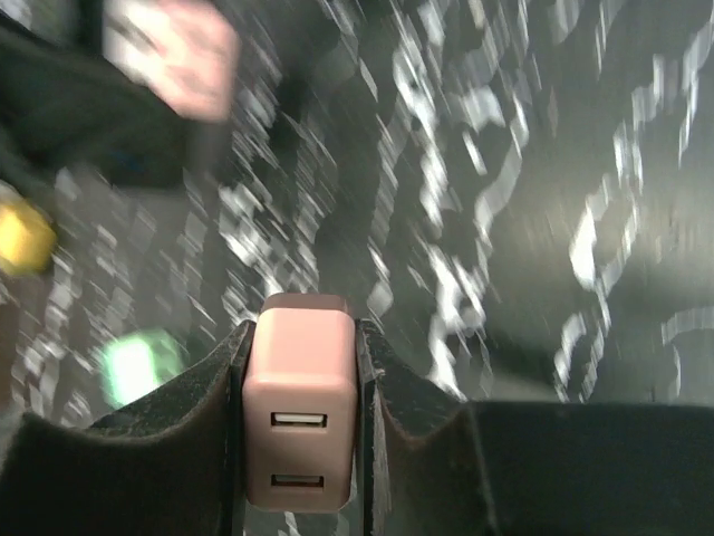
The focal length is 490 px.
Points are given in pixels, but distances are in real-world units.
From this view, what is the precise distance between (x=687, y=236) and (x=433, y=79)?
4.96 inches

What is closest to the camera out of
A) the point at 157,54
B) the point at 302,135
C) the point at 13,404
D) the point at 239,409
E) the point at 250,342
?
the point at 239,409

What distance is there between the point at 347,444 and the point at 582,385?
0.437 ft

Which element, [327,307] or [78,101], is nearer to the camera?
[327,307]

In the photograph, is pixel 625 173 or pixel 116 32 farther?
pixel 116 32

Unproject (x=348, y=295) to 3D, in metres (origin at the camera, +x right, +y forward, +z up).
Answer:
(-0.005, 0.254, -0.014)

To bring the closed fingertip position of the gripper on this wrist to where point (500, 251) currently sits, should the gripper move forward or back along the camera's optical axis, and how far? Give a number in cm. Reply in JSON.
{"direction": "forward", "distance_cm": 7.0}

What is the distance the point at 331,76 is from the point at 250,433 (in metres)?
0.209

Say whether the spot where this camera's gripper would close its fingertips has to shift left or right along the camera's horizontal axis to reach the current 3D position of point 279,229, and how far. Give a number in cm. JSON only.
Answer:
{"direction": "left", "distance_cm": 2.9}

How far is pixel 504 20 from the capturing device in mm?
218

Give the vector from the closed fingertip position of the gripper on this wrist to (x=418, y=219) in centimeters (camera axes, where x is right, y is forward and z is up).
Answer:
(4.5, 8.8, 4.3)

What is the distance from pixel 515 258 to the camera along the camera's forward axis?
215 mm

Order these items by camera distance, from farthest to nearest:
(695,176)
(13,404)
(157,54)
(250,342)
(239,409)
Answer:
(13,404)
(157,54)
(695,176)
(250,342)
(239,409)

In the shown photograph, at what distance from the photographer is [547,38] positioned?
20.9cm

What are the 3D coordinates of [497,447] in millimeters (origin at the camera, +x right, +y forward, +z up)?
(9, 32, -12)

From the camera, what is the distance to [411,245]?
0.780ft

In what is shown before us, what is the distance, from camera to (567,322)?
0.205 meters

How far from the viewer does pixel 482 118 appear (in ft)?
0.729

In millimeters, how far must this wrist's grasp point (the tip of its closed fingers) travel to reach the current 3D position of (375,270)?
103

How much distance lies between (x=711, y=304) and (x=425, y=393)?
15.2 centimetres

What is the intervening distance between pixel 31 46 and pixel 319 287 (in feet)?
0.554

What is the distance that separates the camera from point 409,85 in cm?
23.9

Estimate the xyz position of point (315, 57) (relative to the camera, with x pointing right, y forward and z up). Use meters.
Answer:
(-0.023, 0.264, 0.115)

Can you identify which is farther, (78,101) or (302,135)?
(302,135)

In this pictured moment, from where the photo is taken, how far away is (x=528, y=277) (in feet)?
0.697

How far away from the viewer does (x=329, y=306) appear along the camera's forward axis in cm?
13.0

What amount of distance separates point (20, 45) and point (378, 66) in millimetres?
160
